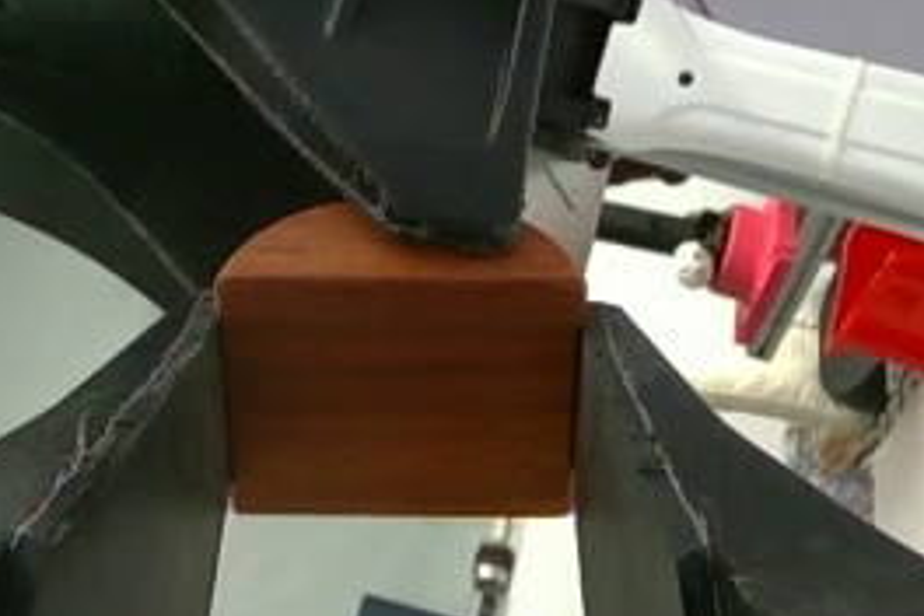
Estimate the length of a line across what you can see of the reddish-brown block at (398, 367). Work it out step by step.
Real span ≈ 2.8 cm
Endpoints: (395, 512), (402, 242)
Span in pixels = √((402 - 395)² + (512 - 242)²) = 270 px
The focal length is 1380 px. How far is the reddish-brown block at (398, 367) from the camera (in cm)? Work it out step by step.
Distance = focal length × real span / span in pixels = 1380 × 2.8 / 270 = 14.3 cm
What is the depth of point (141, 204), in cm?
19.2
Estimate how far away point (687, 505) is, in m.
0.088
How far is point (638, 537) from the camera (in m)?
0.083
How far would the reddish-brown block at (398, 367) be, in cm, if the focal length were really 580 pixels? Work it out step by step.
Distance = focal length × real span / span in pixels = 580 × 2.8 / 270 = 6.0 cm
